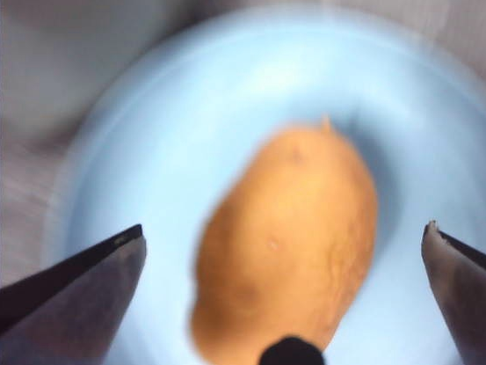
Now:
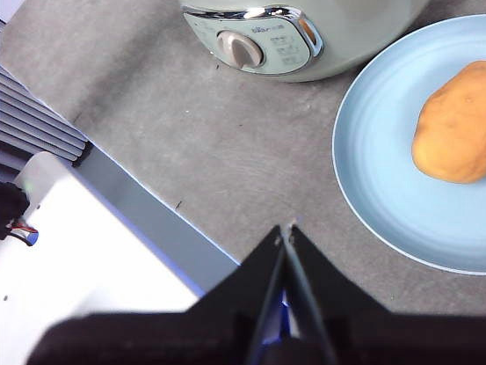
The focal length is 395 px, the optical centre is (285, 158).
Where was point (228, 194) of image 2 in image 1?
out of view
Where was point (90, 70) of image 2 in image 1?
out of view
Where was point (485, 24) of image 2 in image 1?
[296, 31]
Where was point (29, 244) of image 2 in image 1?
out of view
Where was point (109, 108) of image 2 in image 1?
out of view
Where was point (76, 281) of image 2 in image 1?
out of view
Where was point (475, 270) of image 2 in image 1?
out of view
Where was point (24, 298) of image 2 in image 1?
out of view
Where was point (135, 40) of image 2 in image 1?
out of view
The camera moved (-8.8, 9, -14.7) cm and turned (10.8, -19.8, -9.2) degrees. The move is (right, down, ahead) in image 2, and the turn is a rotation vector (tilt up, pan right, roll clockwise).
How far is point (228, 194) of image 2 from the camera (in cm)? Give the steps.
Match in image 1: out of view, so can't triangulate
Estimated depth ≈ 37.6 cm
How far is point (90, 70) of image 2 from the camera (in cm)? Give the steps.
Match in image 1: out of view, so can't triangulate
Estimated depth ≈ 53.6 cm
